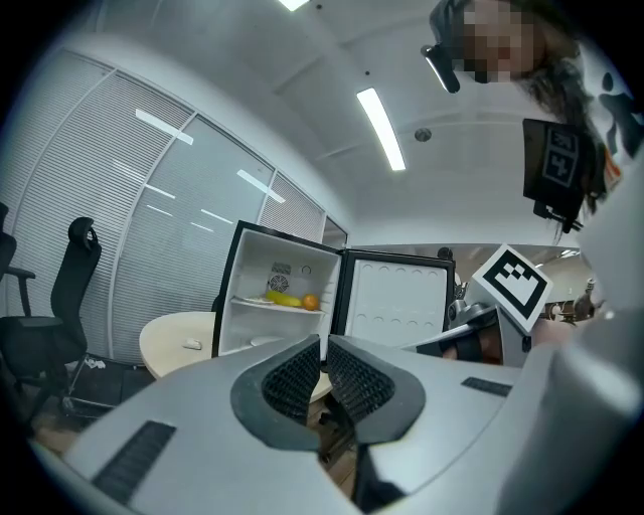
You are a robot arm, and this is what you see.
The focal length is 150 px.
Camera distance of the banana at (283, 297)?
0.607 m.
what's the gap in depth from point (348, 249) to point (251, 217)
0.918 m.
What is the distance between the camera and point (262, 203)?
1.585 m.
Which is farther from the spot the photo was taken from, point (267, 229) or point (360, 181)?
Point (360, 181).
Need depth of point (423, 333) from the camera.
0.439 m.
